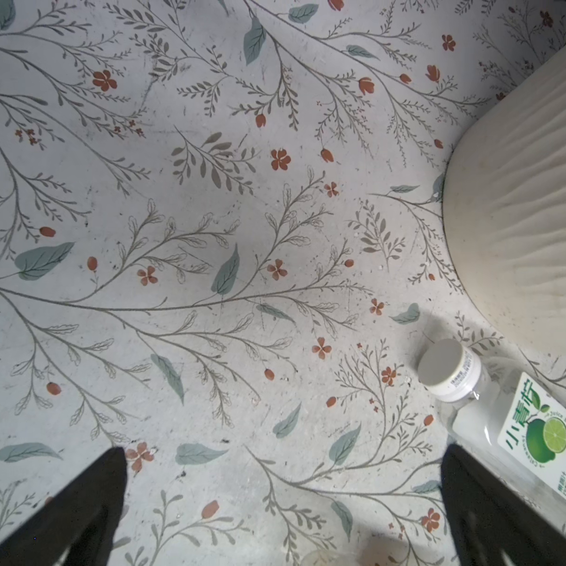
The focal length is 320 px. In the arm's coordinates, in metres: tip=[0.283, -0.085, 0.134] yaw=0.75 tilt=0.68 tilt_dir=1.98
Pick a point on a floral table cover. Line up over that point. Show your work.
Floral table cover: pixel (138, 256)
Where the gripper would land: (230, 398)
Gap right in the image ≈ -0.062 m
Gap up in the image ≈ 0.086 m
Image right, in the arm's axes = (cos(yaw), sin(yaw)) = (cos(0.75), sin(0.75)) = (0.732, 0.682)
Image up, in the arm's axes = (-sin(yaw), cos(yaw)) = (-0.682, 0.732)
Move = gap right × image right + gap up × image up = -0.062 × (0.732, 0.682) + 0.086 × (-0.682, 0.732) = (-0.104, 0.021) m
Target = tip + move = (0.283, -0.085) + (-0.104, 0.021) = (0.179, -0.064) m
Distance to move = √((-0.104)² + 0.021²) = 0.106 m
Lined up to begin with (within 0.02 m)? 0.106 ≥ 0.02, so no
